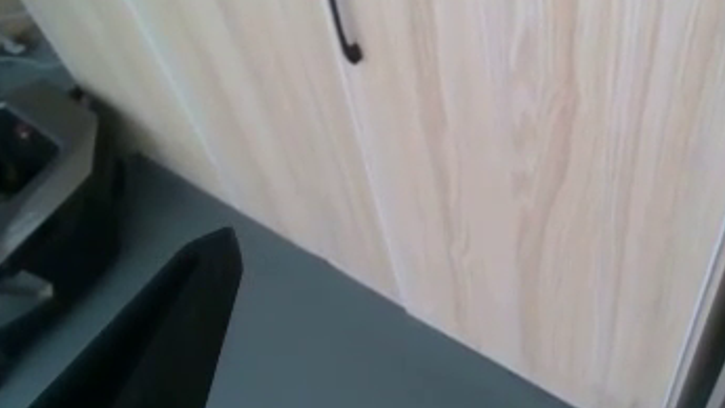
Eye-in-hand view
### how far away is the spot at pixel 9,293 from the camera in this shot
116.9cm

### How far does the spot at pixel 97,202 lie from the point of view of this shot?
128.1cm

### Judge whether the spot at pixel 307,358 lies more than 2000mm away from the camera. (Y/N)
N

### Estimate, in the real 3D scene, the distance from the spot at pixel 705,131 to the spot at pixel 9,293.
107.7cm

